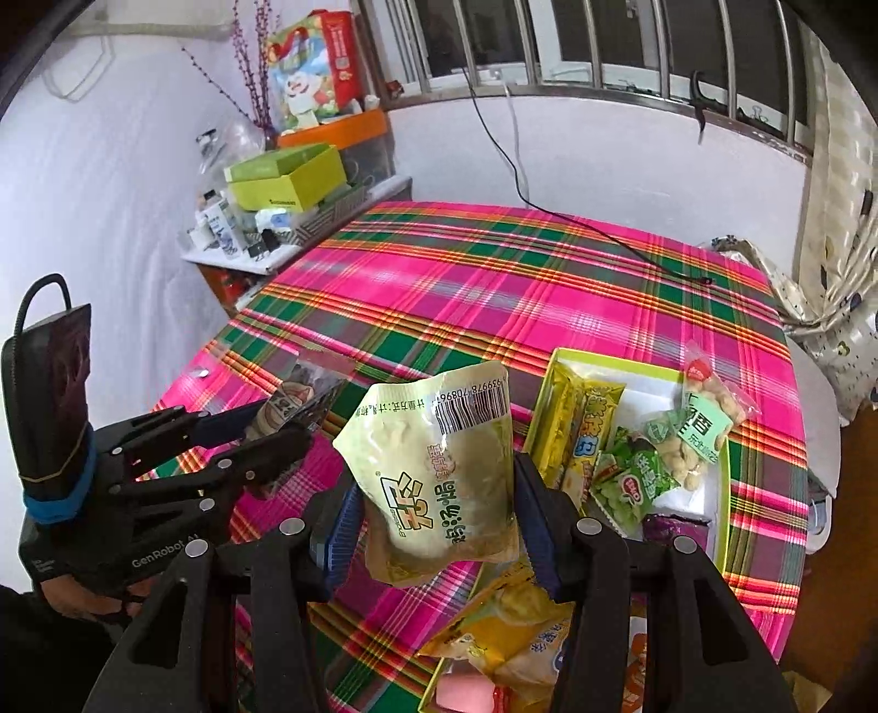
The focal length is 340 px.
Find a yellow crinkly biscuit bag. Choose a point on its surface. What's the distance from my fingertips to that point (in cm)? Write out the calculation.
Where the fingertips would meet: pixel (440, 465), depth ≈ 12.9 cm
Yellow crinkly biscuit bag: pixel (425, 449), depth ≈ 9.4 cm
Forward = object depth − fingertip depth = 9.4 − 12.9 = -3.5 cm
Right of the fingertips ≈ -0.5 cm
Down from the fingertips ≈ -1.5 cm
Straight-line distance = √(forward² + right² + down²) = √((-3.5)² + (-0.5)² + (-1.5)²) = 3.8 cm
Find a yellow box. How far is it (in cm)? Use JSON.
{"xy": [297, 191], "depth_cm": 55.6}
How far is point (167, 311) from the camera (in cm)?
95.0
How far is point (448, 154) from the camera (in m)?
0.725
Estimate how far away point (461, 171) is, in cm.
74.6
